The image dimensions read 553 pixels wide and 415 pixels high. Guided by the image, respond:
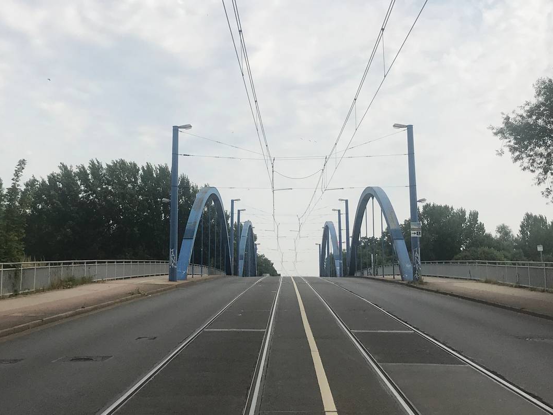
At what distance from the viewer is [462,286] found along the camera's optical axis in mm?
25054

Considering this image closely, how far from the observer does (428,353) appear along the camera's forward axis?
8.91 meters

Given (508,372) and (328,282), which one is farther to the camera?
(328,282)

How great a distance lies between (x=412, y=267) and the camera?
3313cm

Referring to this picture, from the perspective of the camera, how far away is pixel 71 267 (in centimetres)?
2500

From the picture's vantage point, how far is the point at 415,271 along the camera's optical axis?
98.4 feet

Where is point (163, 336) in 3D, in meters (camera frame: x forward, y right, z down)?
(10.72, -2.28, 2.60)

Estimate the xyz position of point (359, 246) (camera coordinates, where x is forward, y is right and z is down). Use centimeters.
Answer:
(7474, 1168, 547)

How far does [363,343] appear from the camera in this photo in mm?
9982

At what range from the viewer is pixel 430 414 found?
17.9 feet

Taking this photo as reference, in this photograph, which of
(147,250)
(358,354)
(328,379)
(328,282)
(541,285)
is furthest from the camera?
(147,250)

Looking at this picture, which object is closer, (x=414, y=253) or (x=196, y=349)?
(x=196, y=349)

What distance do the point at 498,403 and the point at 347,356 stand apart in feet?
9.94

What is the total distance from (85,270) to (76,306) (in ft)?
37.5

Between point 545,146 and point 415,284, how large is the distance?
10.1 metres

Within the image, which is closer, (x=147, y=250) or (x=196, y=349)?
(x=196, y=349)

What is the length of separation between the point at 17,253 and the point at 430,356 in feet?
55.6

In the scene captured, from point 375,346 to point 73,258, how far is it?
61.0 m

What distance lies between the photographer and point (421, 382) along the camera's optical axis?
692 cm

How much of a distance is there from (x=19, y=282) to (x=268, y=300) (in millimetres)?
9226

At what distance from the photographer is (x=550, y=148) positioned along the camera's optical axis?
22.4 m

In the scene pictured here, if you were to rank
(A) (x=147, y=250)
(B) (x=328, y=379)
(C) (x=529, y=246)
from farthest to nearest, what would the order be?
(C) (x=529, y=246) → (A) (x=147, y=250) → (B) (x=328, y=379)

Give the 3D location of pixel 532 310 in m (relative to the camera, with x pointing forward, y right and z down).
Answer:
(14.57, 7.03, 2.84)
